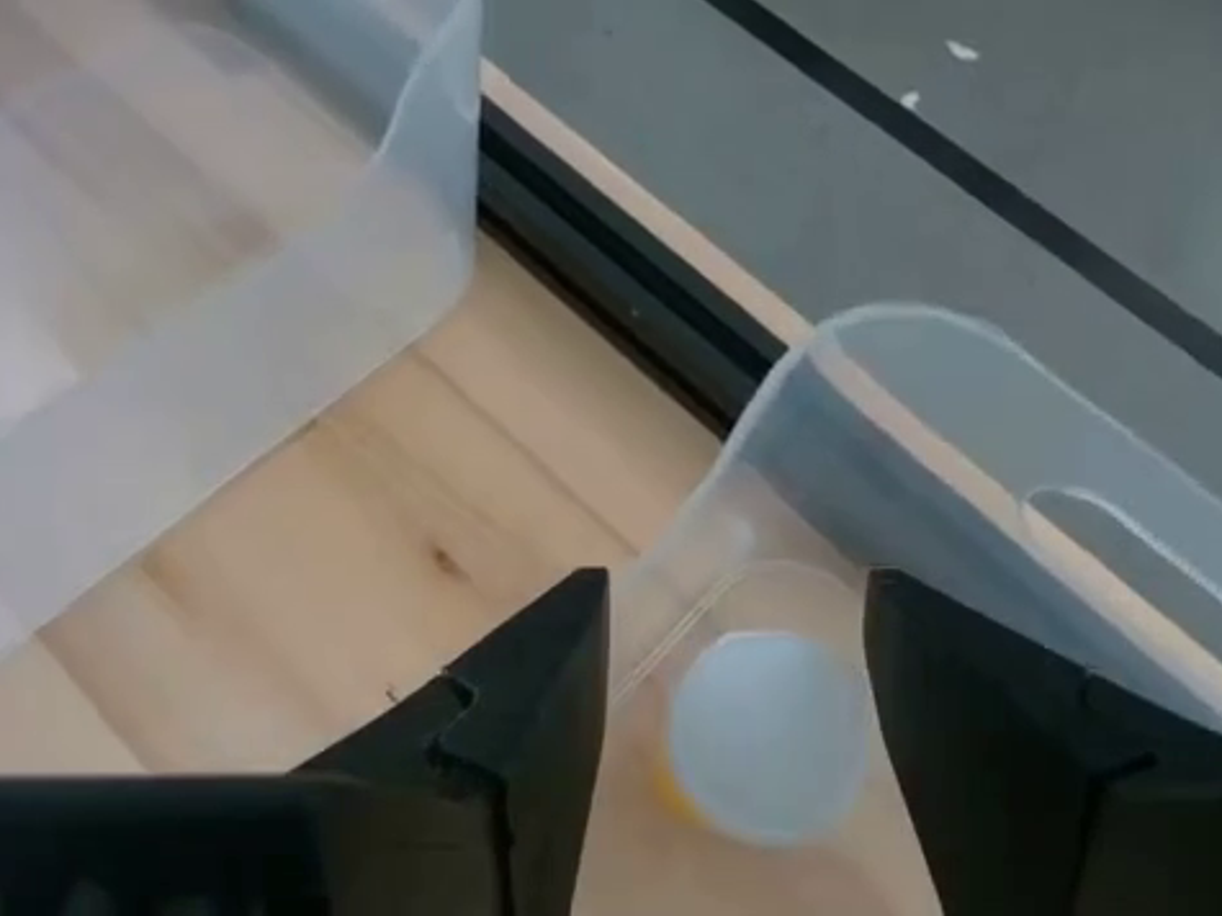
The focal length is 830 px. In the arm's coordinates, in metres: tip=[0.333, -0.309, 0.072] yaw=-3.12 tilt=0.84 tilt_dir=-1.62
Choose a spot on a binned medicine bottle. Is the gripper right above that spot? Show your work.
Binned medicine bottle: pixel (767, 737)
Where the gripper would land: (712, 675)
Error right in the picture ≈ 0.010 m
Error up in the picture ≈ -0.010 m
Picture right, in the arm's axes = (cos(yaw), sin(yaw)) = (cos(-3.12), sin(-3.12)) = (-1.000, -0.022)
Picture up, in the arm's axes = (-sin(yaw), cos(yaw)) = (0.022, -1.000)
Move = error right × picture right + error up × picture up = 0.010 × (-1.000, -0.022) + (-0.010) × (0.022, -1.000) = (-0.010, 0.010) m
Goal = tip + move = (0.333, -0.309) + (-0.010, 0.010) = (0.323, -0.299) m
Length of the move = √((-0.010)² + 0.010²) = 0.014 m
Lined up (within 0.02 m)? 0.014 < 0.02, so yes
